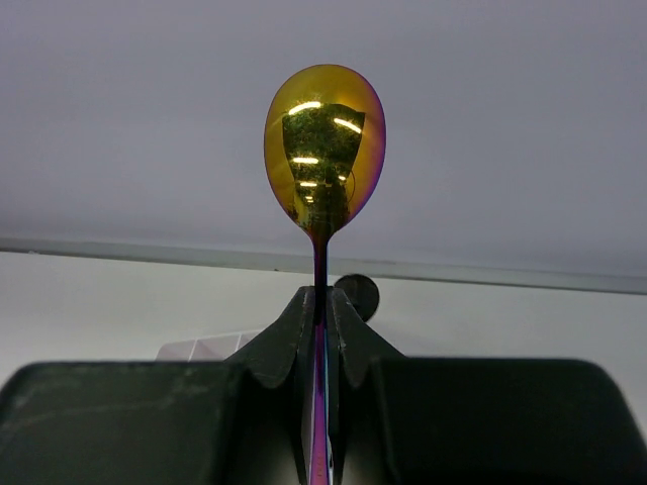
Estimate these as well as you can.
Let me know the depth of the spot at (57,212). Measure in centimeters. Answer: 55.8 cm
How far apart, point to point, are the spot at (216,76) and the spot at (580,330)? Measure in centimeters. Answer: 46.4 cm
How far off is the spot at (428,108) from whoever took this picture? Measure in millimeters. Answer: 347 mm
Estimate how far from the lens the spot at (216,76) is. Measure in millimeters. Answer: 352 mm
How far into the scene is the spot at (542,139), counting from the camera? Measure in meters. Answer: 0.354 m
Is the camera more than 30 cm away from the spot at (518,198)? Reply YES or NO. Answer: YES
